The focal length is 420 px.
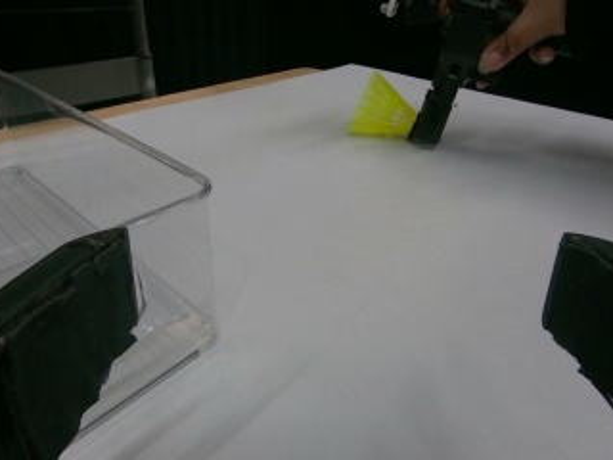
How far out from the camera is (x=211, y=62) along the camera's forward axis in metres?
1.42

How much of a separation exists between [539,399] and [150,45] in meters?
1.50

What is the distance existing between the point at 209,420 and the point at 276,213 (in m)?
0.16

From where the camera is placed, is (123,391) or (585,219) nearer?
(123,391)

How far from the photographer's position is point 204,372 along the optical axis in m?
0.18

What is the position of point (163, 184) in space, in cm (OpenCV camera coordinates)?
(-6.0, -1.9, 17.3)

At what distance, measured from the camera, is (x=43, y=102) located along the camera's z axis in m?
0.24

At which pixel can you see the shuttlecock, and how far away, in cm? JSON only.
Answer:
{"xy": [382, 108], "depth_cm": 40.8}

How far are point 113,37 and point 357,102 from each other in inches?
45.68

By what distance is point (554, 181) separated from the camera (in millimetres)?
365

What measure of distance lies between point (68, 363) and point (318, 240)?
206 millimetres

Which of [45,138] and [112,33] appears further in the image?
[112,33]

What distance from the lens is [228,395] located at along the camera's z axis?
6.67 inches

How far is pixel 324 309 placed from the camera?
0.21 meters

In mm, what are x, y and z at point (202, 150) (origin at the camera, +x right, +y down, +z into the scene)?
(-95, -72, 375)

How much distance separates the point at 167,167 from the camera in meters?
0.17

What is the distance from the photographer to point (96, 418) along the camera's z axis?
152 mm

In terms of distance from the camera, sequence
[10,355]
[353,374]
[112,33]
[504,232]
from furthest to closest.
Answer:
[112,33]
[504,232]
[353,374]
[10,355]
